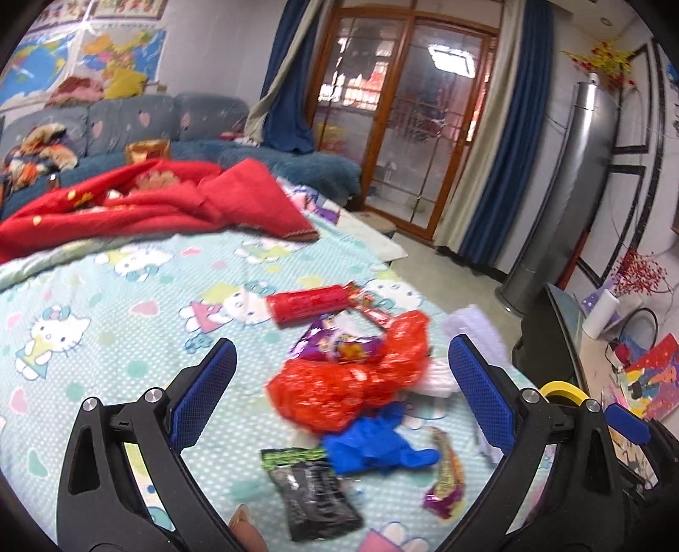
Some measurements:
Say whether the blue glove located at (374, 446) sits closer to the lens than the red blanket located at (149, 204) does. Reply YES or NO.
YES
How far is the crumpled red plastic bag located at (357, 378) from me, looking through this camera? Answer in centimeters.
approximately 17.4 centimeters
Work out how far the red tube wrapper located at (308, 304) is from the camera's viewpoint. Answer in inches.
approximately 11.0 inches
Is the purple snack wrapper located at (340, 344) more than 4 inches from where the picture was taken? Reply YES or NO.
YES
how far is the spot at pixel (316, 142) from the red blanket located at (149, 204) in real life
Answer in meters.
approximately 2.517 meters
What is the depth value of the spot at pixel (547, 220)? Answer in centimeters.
approximately 130.1 centimeters
